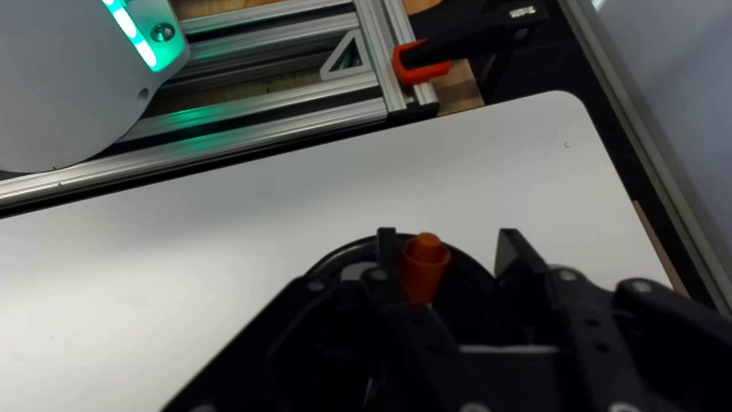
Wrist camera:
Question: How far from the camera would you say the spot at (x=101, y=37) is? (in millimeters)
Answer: roughly 235 mm

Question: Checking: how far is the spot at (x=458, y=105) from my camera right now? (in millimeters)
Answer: roughly 332 mm

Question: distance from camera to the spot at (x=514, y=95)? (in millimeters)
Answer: roughly 1145 mm

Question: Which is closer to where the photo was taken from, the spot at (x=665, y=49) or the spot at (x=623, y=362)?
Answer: the spot at (x=623, y=362)

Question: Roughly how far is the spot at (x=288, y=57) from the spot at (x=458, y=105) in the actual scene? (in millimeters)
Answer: roughly 137 mm

